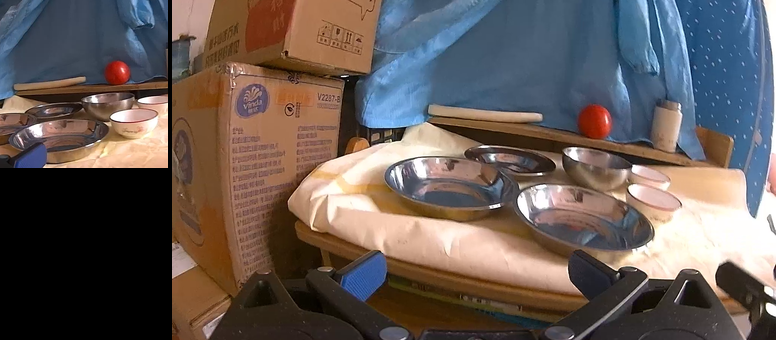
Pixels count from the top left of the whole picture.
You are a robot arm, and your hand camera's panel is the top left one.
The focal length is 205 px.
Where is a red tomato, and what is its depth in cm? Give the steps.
Position in the image: (117, 72)
Opposite edges: (115, 60), (118, 85)
Span in the image = sqrt((118 - 115)^2 + (85 - 60)^2) = 25 px
Actual span: about 7.1 cm
Distance from the camera = focal length * actual span / span in the image = 205 * 7.1 / 25 = 58.2 cm
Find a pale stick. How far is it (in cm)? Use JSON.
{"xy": [50, 83], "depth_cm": 62.3}
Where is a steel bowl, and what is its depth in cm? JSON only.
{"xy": [107, 104], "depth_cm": 43.9}
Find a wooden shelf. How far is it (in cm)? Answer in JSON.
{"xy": [136, 84], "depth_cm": 55.9}
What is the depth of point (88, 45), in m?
0.64
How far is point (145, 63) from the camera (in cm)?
61.0
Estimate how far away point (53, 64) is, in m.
0.65
